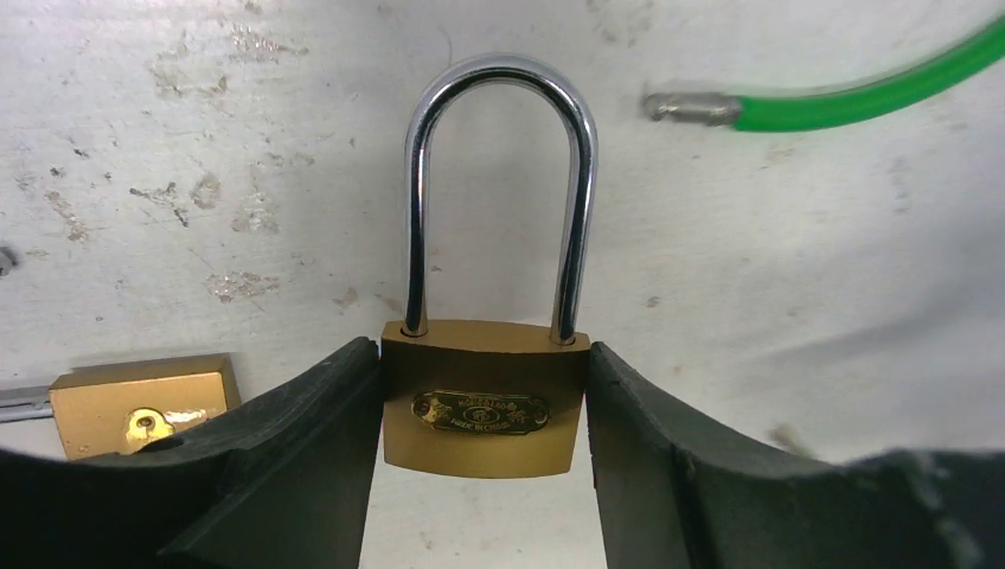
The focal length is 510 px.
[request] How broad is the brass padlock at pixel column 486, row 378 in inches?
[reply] 1.8 in
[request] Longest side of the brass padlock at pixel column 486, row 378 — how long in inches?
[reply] 4.4 in
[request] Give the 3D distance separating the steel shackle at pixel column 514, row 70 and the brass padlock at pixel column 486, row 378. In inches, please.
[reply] 3.1 in
